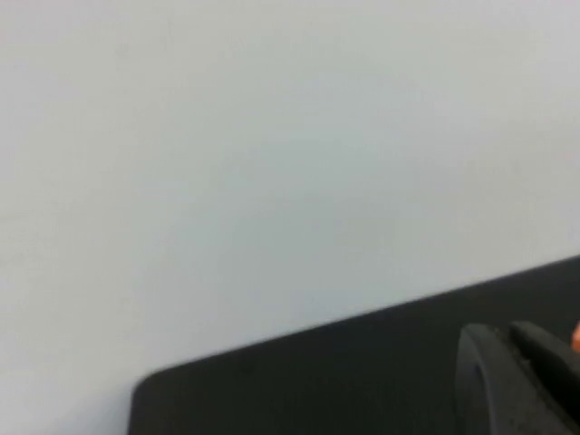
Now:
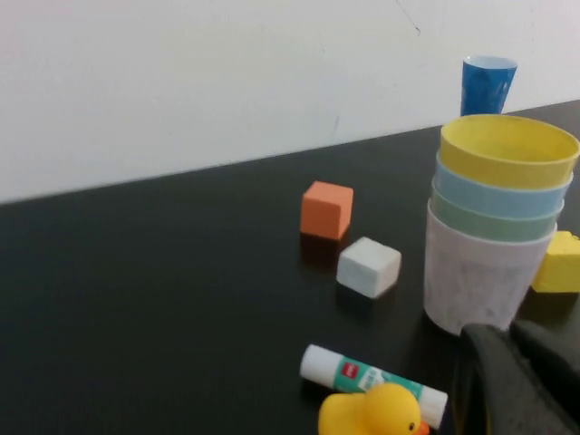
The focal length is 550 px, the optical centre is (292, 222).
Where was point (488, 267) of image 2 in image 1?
out of view
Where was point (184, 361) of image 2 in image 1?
out of view
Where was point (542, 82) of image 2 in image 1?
out of view
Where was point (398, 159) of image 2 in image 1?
out of view
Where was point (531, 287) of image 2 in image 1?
out of view
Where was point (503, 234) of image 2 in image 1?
out of view
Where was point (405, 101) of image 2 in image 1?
out of view
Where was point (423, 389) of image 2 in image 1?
out of view
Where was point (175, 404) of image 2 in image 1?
out of view
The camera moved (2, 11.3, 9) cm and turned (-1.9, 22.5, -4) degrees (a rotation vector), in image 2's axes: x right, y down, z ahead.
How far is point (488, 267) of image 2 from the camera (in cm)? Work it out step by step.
Match in image 1: out of view, so can't triangulate
Estimated depth ≈ 33.9 cm
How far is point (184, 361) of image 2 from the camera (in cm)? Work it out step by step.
Match in image 1: out of view, so can't triangulate
Estimated depth ≈ 34.5 cm
